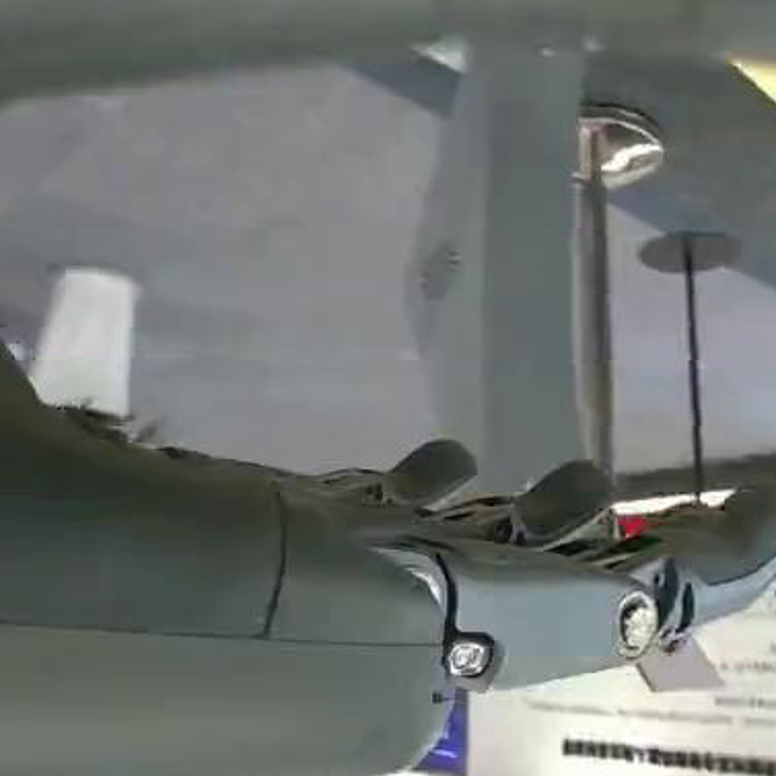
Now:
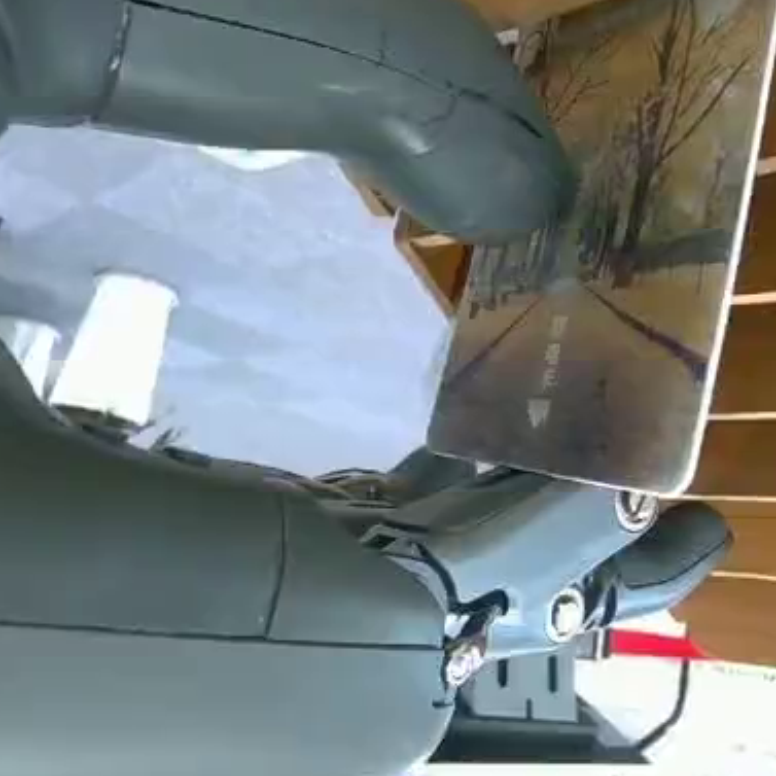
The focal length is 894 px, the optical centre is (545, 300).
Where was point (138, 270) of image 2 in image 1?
[95, 262]
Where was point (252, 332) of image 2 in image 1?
[220, 316]
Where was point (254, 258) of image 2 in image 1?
[211, 229]
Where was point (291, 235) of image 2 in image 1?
[246, 196]
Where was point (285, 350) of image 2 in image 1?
[256, 332]
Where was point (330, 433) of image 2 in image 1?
[313, 418]
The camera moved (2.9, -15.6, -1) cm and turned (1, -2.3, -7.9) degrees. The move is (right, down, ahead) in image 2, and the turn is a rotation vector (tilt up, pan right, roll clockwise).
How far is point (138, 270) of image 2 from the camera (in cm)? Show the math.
Same point in image 1: (95, 262)
Lens distortion: small
With the camera's turn undone = (95, 262) rotated by (-1, 2.3, 7.9) degrees = (148, 220)
Shift in y = 220 - 270 = -50 px
Pixels from centre = 220 - 300 = -80 px
Depth = (focal length * move down - pixels from centre * move ahead) / shift = (894 * (-15.6) - (-80) * (-1)) / (-50) = (-13946.4 - 80) / (-50) = -14026.4 / (-50) = 280.5 cm
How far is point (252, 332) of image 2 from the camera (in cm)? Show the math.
Same point in image 1: (220, 316)
Lens distortion: small
With the camera's turn undone = (220, 316) rotated by (-1, 2.3, 7.9) degrees = (260, 289)
Shift in y = 289 - 332 = -43 px
Pixels from centre = 289 - 300 = -11 px
Depth = (focal length * move down - pixels from centre * move ahead) / shift = (894 * (-15.6) - (-11) * (-1)) / (-43) = (-13946.4 - 11) / (-43) = -13957.4 / (-43) = 324.6 cm
